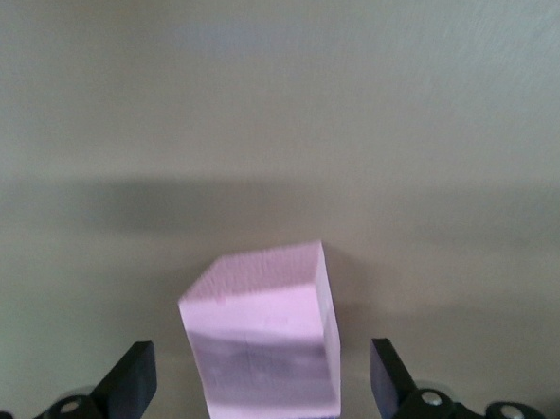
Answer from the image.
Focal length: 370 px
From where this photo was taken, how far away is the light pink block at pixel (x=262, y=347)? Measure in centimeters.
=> The camera is 13.9 cm from the light pink block at pixel (x=262, y=347).
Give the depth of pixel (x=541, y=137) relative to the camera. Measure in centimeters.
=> 16.2 cm.
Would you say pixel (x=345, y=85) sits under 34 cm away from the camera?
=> yes
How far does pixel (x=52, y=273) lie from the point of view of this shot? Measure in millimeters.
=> Somewhere near 223 mm.
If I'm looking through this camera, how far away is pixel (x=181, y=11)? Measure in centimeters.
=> About 17.2 cm.
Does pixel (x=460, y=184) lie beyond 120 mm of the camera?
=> yes
